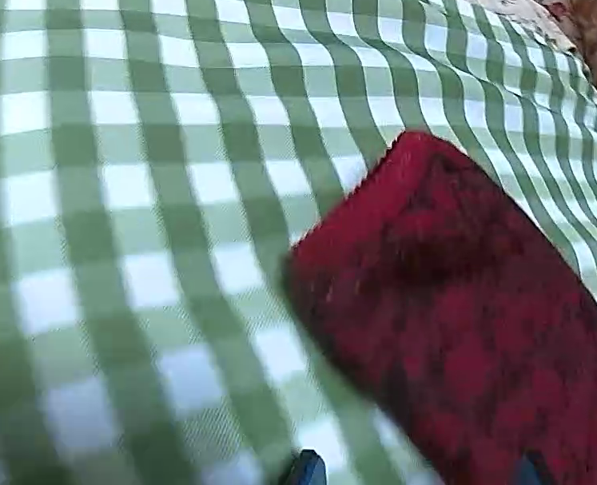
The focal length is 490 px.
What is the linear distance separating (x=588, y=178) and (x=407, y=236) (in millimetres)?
186

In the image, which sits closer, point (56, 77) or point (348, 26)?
point (56, 77)

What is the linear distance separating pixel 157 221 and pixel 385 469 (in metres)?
0.09

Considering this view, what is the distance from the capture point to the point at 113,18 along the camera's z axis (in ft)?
0.49

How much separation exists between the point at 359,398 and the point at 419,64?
6.35 inches

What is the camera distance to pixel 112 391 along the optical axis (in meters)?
0.10

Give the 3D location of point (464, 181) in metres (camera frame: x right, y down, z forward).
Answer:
(0.055, -0.022, 0.161)

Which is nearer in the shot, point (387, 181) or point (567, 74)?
point (387, 181)

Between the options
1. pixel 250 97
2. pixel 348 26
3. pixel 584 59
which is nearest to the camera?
pixel 250 97

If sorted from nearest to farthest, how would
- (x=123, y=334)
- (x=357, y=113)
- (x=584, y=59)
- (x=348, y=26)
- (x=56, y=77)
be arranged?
(x=123, y=334)
(x=56, y=77)
(x=357, y=113)
(x=348, y=26)
(x=584, y=59)

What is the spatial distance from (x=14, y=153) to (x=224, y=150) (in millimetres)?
63

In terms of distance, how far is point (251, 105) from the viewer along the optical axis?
16.4 cm

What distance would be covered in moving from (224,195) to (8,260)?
0.209 ft

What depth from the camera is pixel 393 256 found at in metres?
0.14

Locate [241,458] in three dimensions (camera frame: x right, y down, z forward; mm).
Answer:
(-15, 49, 106)

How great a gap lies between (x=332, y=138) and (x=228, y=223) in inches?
2.26

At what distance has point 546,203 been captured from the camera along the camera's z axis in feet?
0.72

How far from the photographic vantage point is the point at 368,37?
0.716 feet

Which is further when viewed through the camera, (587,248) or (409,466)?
(587,248)

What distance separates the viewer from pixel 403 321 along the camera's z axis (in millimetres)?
137

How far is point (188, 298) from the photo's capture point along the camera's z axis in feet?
0.40

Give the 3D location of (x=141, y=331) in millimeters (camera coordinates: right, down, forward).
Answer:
(-37, 19, 110)

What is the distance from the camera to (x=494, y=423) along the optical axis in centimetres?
13.1
